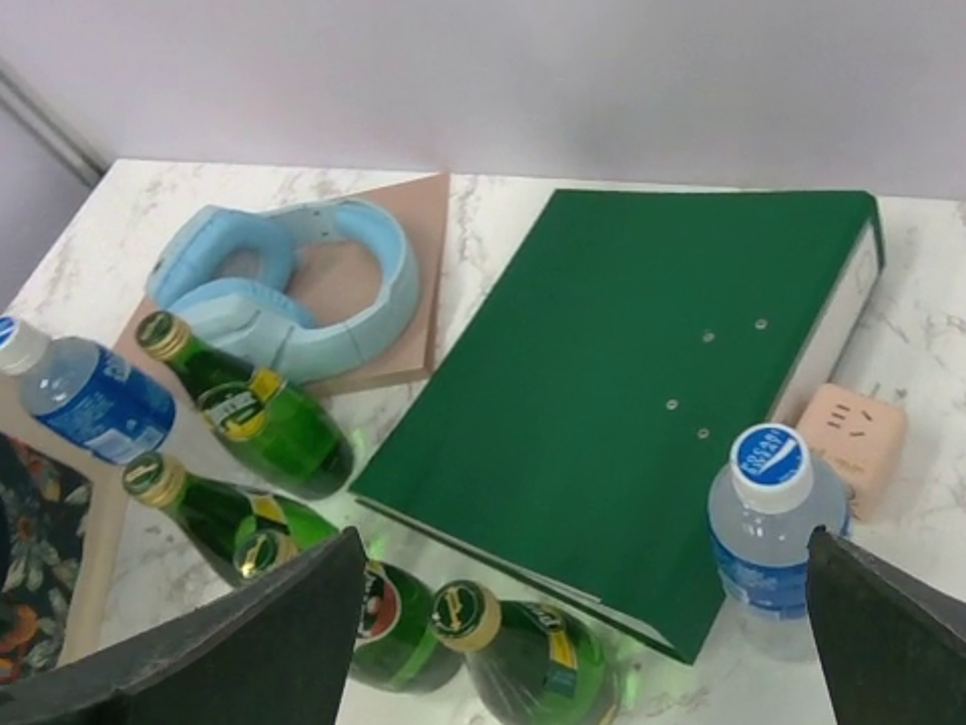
- Does the green-capped bottle at pixel <268, 422> fail to be nearer the camera than the bottle cap at pixel <772, 472>?
a) no b) yes
- b
- Pulled directly away from the camera, would the bottle cap at pixel <772, 472> lead the way ahead of the green-capped bottle at pixel <268, 422>?
a) yes b) no
- b
- Does a push to the right in the image carry the bottle cap at pixel <772, 472> away from or toward the green-capped bottle at pixel <268, 422>?
a) toward b) away from
- b
